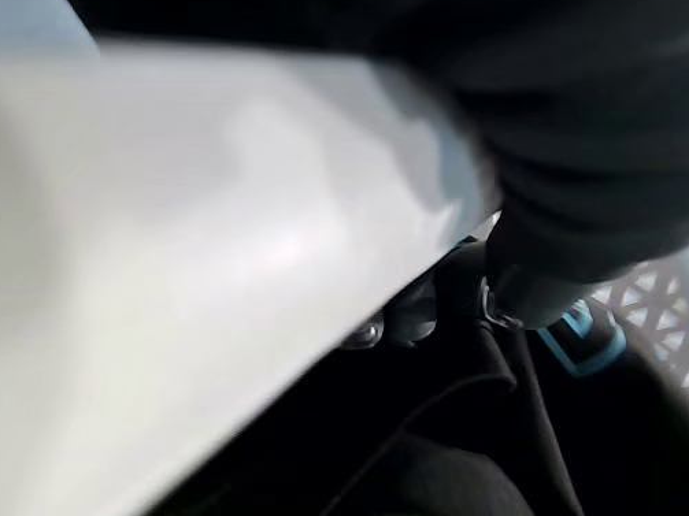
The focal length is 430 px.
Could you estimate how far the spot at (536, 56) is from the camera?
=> 0.067 metres.
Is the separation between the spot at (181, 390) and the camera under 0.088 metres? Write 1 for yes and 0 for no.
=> 1
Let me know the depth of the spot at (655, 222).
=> The depth is 0.082 metres.
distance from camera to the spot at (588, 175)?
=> About 0.079 metres.
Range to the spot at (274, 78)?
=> It's roughly 0.070 metres from the lens.
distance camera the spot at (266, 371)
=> 0.075 metres.
